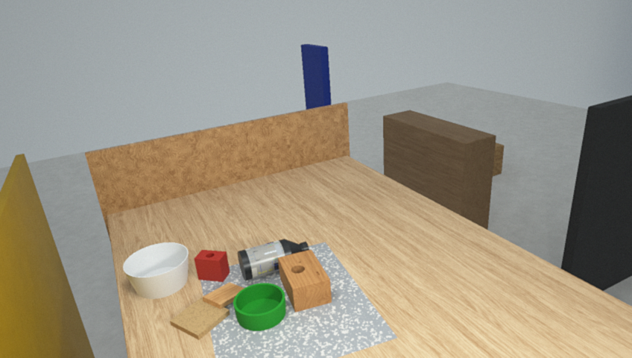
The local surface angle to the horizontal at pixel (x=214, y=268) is 90 deg.
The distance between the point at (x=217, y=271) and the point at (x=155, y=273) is 16.5 cm.
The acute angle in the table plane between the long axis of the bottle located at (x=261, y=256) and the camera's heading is 69 deg.
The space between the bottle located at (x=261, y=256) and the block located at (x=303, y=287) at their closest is 0.8 cm.
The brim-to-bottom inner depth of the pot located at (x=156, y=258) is 5.8 cm.
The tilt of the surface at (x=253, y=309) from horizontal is 0 deg.
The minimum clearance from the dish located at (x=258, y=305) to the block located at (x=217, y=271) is 10.1 cm.
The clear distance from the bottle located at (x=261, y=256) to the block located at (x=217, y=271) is 2.3 cm.
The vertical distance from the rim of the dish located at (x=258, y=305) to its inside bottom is 3.5 cm.
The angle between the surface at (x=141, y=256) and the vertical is 11 deg.
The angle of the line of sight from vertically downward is 67 deg.
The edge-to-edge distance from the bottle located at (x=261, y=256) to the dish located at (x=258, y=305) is 5.0 cm.
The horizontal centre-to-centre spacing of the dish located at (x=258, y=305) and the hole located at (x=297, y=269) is 9.7 cm.
